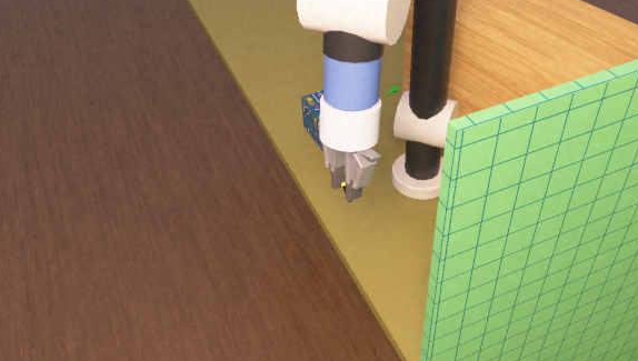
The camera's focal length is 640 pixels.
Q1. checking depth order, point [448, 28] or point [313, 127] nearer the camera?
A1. Point [448, 28].

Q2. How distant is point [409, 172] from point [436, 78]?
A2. ~0.26 m.

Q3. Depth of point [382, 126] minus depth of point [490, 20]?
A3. ~0.31 m.

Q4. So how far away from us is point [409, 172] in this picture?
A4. ~1.41 m.

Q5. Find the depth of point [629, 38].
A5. ~1.22 m.

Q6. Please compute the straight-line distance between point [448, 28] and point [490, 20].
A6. ~0.20 m.

